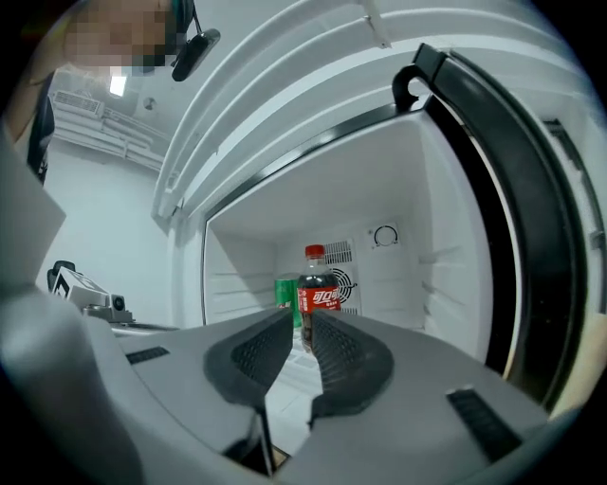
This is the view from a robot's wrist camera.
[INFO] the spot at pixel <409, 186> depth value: 0.148 metres
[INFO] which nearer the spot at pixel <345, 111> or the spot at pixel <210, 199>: the spot at pixel <345, 111>
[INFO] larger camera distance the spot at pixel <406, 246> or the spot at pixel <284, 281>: the spot at pixel <284, 281>
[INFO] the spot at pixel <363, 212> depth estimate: 0.251 metres
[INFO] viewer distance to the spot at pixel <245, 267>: 0.325 metres
